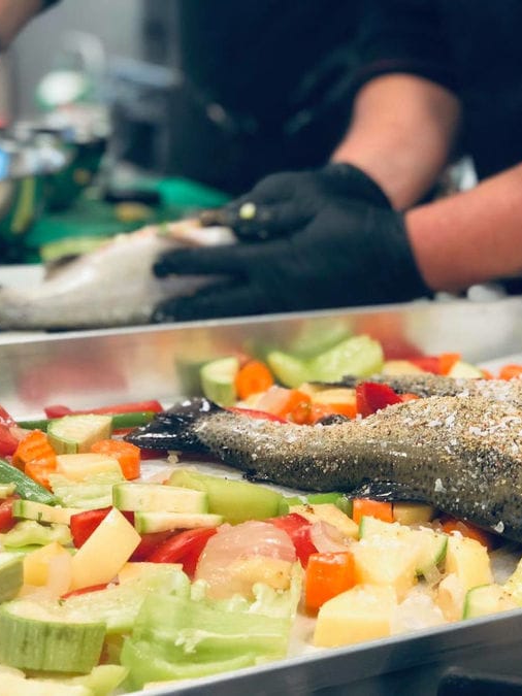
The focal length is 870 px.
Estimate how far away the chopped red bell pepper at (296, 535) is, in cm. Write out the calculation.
Edge pixels: (272, 518), (307, 564)
True span ≈ 2.5 cm
Span in pixels = √((307 − 272)² + (564 − 518)²) = 58 px
Depth = focal length × true span / span in pixels = 870 × 2.5 / 58 = 37.5 cm
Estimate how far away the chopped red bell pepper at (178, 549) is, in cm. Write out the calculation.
Edge pixels: (215, 528), (188, 575)
True span ≈ 2.3 cm
Span in pixels = √((215 − 188)² + (575 − 528)²) = 54 px
Depth = focal length × true span / span in pixels = 870 × 2.3 / 54 = 37.1 cm
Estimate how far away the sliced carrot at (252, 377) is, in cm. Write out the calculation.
Edge pixels: (247, 359), (247, 398)
True span ≈ 2.5 cm
Span in pixels = 398 − 359 = 39 px
Depth = focal length × true span / span in pixels = 870 × 2.5 / 39 = 55.8 cm
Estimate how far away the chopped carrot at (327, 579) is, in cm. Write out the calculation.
Edge pixels: (314, 554), (314, 615)
True span ≈ 2.4 cm
Span in pixels = 615 − 554 = 61 px
Depth = focal length × true span / span in pixels = 870 × 2.4 / 61 = 34.2 cm
